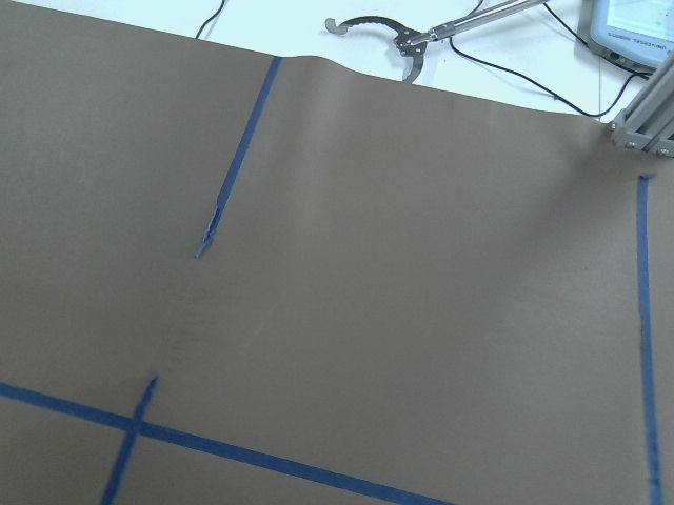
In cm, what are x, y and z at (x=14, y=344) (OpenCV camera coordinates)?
(-26.8, 7.5, 40.5)

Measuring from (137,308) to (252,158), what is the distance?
0.589 feet

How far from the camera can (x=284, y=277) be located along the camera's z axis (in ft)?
1.43

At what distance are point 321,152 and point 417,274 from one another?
158mm

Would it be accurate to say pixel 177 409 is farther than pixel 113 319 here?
No

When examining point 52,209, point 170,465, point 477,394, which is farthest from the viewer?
point 52,209

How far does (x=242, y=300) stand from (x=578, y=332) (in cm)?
29.2

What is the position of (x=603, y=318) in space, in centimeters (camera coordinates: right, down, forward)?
(23.4, 5.6, 42.9)

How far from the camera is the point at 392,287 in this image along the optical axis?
435 mm

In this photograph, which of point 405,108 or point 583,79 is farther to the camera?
point 583,79

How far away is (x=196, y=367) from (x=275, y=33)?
505 millimetres

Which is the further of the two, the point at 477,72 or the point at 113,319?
the point at 477,72

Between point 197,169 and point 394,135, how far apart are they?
20.1cm

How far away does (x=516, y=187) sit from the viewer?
481 mm

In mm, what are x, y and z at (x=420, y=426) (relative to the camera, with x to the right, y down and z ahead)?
(66, 137, 388)

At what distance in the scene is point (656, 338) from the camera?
1.386 feet

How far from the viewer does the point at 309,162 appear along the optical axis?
0.49m

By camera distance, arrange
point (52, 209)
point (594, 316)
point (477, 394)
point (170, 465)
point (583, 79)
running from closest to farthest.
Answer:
point (170, 465) → point (477, 394) → point (594, 316) → point (52, 209) → point (583, 79)

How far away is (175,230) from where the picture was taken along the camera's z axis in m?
0.45

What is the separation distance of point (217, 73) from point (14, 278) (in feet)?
0.94

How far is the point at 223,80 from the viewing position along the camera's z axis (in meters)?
0.53

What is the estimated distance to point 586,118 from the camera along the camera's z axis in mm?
517

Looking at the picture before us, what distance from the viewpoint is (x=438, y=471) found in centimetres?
37.5
